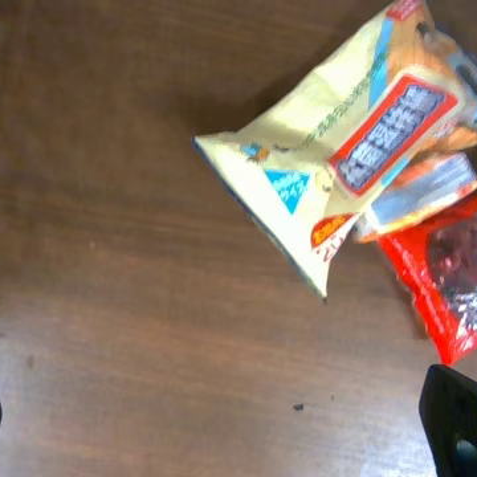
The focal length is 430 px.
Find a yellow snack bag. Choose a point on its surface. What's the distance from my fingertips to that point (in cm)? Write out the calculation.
Where the fingertips would meet: at (208, 392), depth ≈ 9.5 cm
Yellow snack bag: at (395, 100), depth ≈ 28.1 cm
Forward = object depth − fingertip depth = 28.1 − 9.5 = 18.6 cm
Right of the fingertips ≈ 12.1 cm
Down from the fingertips ≈ -12.6 cm
Distance = √(forward² + right² + down²) = √(18.6² + 12.1² + (-12.6)²) = 25.5 cm
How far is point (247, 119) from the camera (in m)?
0.327
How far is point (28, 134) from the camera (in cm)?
33.1
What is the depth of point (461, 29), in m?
0.320
